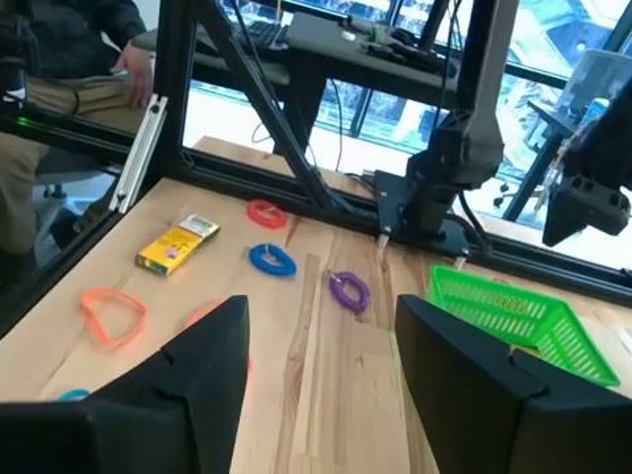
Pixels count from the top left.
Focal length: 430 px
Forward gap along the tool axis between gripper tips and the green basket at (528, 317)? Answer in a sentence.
To be level with the green basket at (528, 317), the gripper must still advance 0.299 metres.

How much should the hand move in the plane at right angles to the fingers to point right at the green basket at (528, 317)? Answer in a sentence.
Lining the jaws up with the green basket at (528, 317) requires a translation of 0.245 metres right and 0.186 metres down.

